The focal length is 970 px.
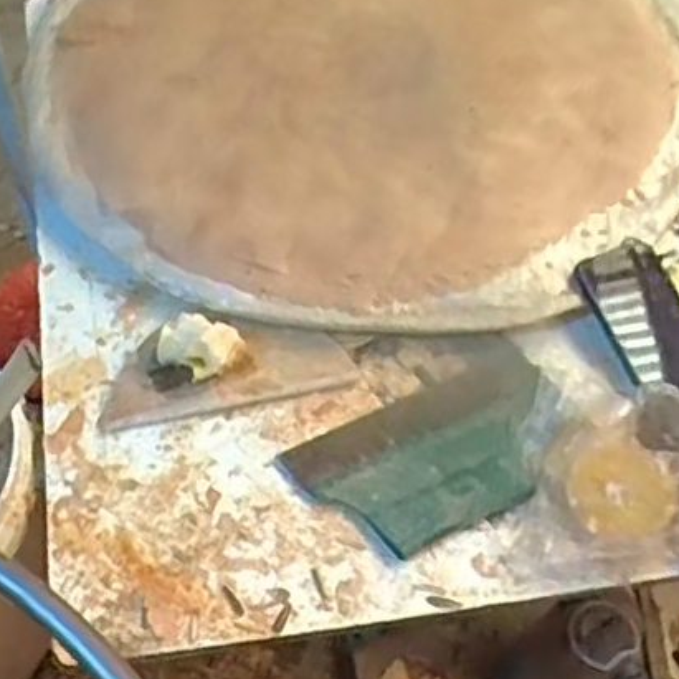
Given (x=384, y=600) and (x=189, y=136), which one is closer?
(x=384, y=600)

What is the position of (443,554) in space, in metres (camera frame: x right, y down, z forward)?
(0.079, 0.164, 0.740)

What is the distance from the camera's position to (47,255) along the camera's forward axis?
89.9 centimetres

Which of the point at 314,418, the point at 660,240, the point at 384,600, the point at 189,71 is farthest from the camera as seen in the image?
the point at 189,71

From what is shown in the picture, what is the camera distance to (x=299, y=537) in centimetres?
73.8

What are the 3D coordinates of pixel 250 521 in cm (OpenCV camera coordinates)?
(-6.9, 14.2, 74.3)

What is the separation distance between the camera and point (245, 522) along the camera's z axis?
74.2 centimetres

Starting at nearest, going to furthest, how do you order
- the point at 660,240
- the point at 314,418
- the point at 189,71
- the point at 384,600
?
the point at 384,600, the point at 314,418, the point at 660,240, the point at 189,71

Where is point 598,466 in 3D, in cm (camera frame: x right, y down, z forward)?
(19.4, 9.7, 74.4)

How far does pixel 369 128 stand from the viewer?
966 mm

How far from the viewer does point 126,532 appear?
73.0cm

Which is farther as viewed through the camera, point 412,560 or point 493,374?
point 493,374

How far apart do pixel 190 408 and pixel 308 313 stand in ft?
0.42

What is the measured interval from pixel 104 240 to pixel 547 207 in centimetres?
40.3

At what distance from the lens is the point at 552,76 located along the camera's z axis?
1006mm

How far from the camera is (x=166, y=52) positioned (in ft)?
3.35

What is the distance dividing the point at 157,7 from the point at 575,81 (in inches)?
17.72

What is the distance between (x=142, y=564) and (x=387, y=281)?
321 mm

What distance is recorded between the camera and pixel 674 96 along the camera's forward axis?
0.98 m

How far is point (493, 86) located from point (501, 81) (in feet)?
0.04

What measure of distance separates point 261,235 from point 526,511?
12.78 inches

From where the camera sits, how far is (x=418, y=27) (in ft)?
3.38

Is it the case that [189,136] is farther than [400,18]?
No
